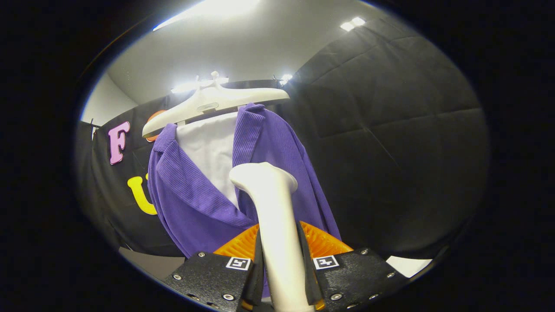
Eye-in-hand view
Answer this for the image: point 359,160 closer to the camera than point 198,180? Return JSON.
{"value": false}
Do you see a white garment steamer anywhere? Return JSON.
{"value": true}
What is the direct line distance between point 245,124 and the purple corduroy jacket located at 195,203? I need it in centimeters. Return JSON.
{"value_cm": 18.1}
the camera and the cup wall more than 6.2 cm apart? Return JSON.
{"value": null}
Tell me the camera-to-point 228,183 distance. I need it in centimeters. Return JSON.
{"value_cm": 24.2}
